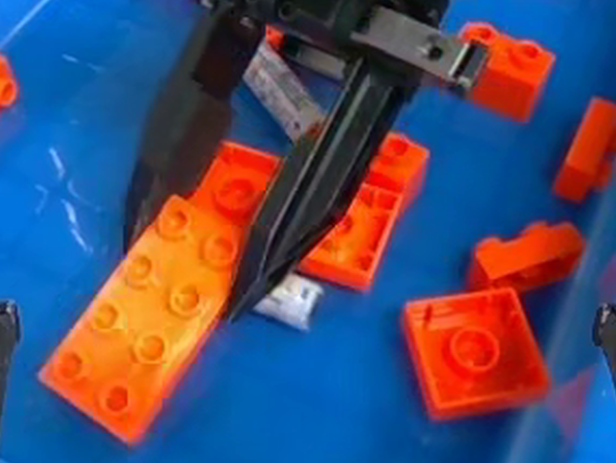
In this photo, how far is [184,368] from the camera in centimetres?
21.9

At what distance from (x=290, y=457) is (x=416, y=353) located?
4.2 cm

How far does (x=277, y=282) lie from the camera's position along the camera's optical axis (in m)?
0.23

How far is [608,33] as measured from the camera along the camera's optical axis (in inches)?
12.03

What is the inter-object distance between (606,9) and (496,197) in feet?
0.32

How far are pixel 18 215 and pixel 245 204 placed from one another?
0.07 m

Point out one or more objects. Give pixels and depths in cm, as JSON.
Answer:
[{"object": "silver battery", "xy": [290, 303], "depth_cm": 23.0}]

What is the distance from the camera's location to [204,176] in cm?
24.4

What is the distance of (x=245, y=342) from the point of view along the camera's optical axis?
236 mm

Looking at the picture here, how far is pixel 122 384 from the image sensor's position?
8.18 inches

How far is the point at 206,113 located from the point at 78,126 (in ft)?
0.21

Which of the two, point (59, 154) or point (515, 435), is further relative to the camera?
point (59, 154)

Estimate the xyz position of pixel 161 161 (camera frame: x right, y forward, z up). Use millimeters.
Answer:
(-40, 231, 19)

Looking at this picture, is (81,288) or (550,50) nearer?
(81,288)

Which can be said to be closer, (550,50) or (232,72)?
(232,72)

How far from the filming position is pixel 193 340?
21.8 centimetres

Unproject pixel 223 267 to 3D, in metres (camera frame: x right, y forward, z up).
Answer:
(-0.023, 0.228, -0.010)

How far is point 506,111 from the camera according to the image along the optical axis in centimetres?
28.2
